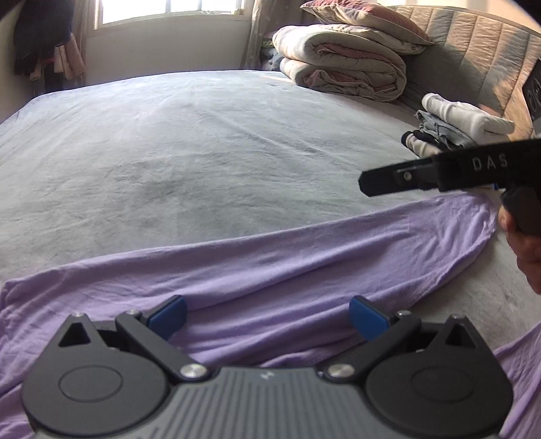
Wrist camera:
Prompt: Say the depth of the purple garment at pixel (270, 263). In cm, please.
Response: 19.4 centimeters

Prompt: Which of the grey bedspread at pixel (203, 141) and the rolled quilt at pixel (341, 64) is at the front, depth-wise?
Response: the grey bedspread

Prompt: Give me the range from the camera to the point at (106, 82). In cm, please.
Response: 164.3 centimeters

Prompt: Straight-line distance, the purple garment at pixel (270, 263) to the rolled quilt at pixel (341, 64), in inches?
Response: 38.5 inches

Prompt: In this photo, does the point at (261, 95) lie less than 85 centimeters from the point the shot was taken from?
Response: yes

